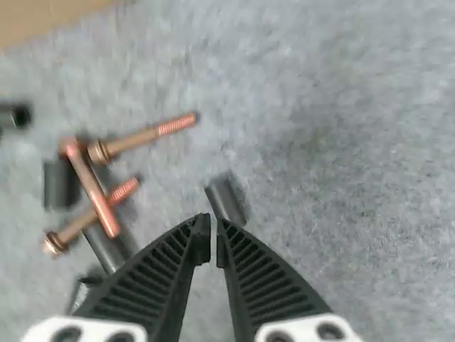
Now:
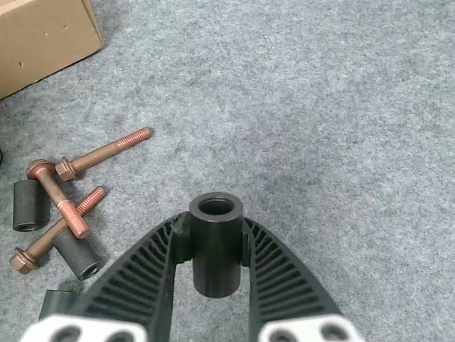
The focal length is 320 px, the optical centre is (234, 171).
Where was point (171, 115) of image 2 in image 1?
[223, 100]
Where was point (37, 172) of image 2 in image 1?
[68, 153]
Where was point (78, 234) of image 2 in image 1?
[110, 236]
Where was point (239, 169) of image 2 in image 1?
[289, 183]
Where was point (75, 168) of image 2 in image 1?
[109, 153]
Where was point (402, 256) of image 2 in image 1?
[436, 311]
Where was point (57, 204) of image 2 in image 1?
[89, 194]
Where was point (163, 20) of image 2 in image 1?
out of view
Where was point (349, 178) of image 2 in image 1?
[408, 216]
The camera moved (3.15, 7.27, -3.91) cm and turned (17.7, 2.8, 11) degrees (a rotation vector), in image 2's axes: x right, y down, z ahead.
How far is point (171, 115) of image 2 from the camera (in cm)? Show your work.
Same point in image 1: (223, 100)
Lens distortion: small
Corrected for the turn = (223, 100) rotated by (-17.7, -2.8, -11) degrees = (204, 204)
Parallax in y = 204 - 115 = 89 px
Pixels from centre = 204 - 171 = 33 px
Depth = (focal length * move down - pixels from centre * move ahead) / parallax = (320 * 7.27 - 33 * (-3.91)) / 89 = (2326.4 - (-129.03)) / 89 = 2455.43 / 89 = 27.6 cm
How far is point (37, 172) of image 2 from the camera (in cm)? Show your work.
Same point in image 1: (68, 153)
Lens distortion: small
Corrected for the turn = (68, 153) rotated by (-17.7, -2.8, -11) degrees = (49, 291)
Parallax in y = 291 - 172 = 119 px
Pixels from centre = 291 - 171 = 120 px
Depth = (focal length * move down - pixels from centre * move ahead) / parallax = (320 * 7.27 - 120 * (-3.91)) / 119 = (2326.4 - (-469.2)) / 119 = 2795.6 / 119 = 23.5 cm
